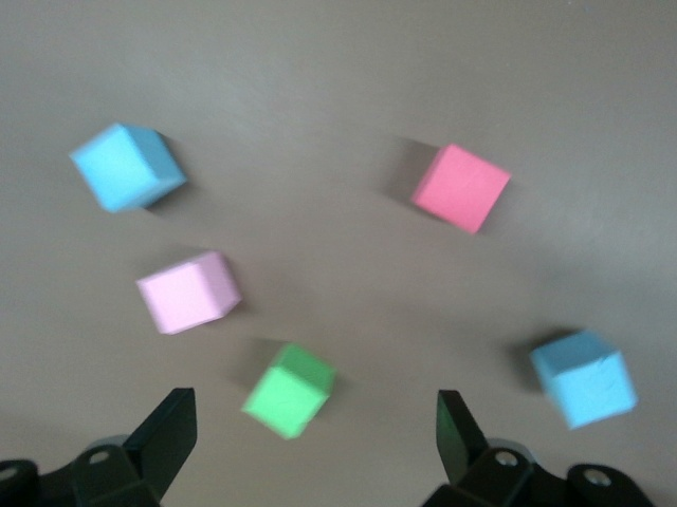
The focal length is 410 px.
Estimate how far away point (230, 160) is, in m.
0.428
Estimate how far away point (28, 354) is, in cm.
49.7
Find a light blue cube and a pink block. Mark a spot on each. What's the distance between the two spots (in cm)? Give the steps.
Light blue cube: at (125, 164), depth ≈ 37.7 cm
Pink block: at (461, 185), depth ≈ 35.7 cm
Difference across the image ≈ 30.6 cm
Depth difference = 37.7 − 35.7 = 2.0 cm
Distance = √(difference across the image² + depth difference²) = √(30.6² + 2.0²) = 30.7 cm
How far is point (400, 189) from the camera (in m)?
0.421
